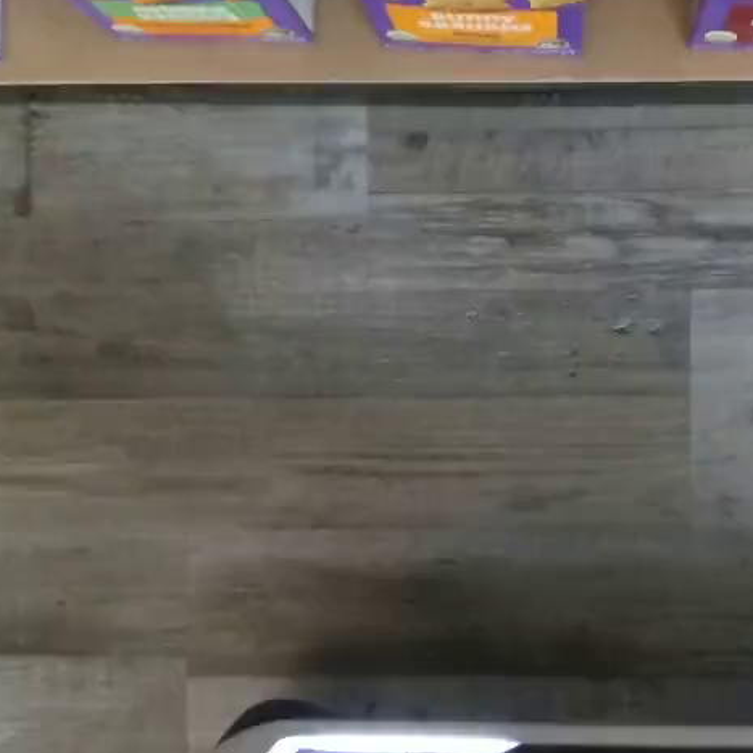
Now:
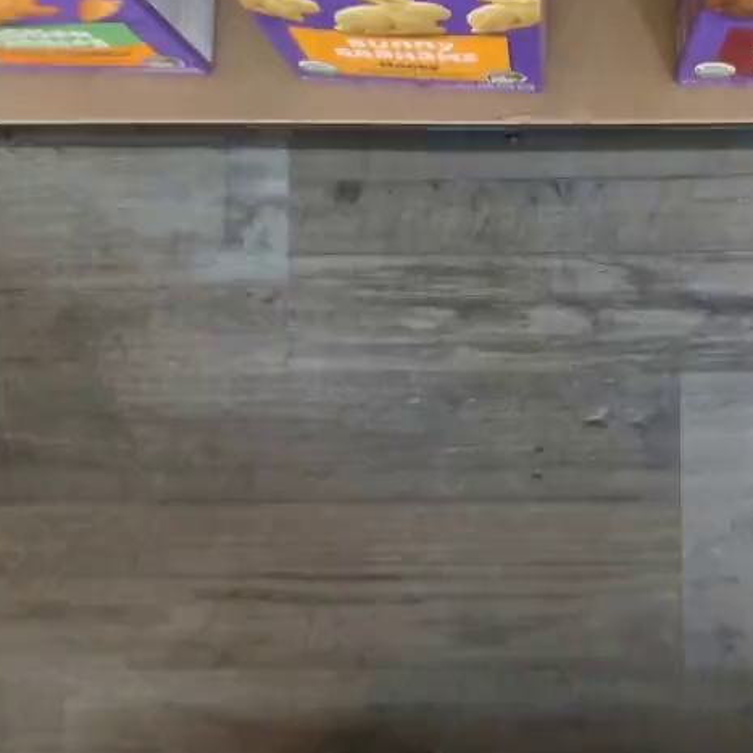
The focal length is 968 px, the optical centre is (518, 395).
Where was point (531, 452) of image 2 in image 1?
[567, 355]
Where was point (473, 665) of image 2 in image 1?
[520, 527]
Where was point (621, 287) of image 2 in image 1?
[643, 219]
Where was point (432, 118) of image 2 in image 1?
[491, 78]
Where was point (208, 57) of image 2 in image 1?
[311, 28]
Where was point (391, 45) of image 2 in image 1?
[464, 18]
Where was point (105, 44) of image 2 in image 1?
[235, 17]
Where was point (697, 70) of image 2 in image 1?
[706, 37]
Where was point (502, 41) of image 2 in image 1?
[552, 14]
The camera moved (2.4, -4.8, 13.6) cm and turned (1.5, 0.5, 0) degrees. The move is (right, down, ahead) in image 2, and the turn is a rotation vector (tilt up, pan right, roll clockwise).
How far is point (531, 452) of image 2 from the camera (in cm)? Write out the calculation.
In image 1: (567, 355)
Lens distortion: small
With the camera's turn undone = (567, 355) rotated by (-1.5, -0.5, 0) degrees = (559, 380)
Parallax in y = 380 − 452 = -72 px
Pixels from centre = 380 − 395 = -15 px
Depth = (focal length × move down − pixels from centre × move ahead) / parallax = (968 × (-4.8) − (-15) × 13.6) / (-72) = (-4646.4 − (-204)) / (-72) = -4442.4 / (-72) = 61.7 cm
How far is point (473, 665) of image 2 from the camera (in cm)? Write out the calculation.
In image 1: (520, 527)
Lens distortion: small
With the camera's turn undone = (520, 527) rotated by (-1.5, -0.5, 0) degrees = (512, 553)
Parallax in y = 553 − 665 = -112 px
Pixels from centre = 553 − 395 = 158 px
Depth = (focal length × move down − pixels from centre × move ahead) / parallax = (968 × (-4.8) − 158 × 13.6) / (-112) = (-4646.4 − 2148.8) / (-112) = -6795.2 / (-112) = 60.7 cm
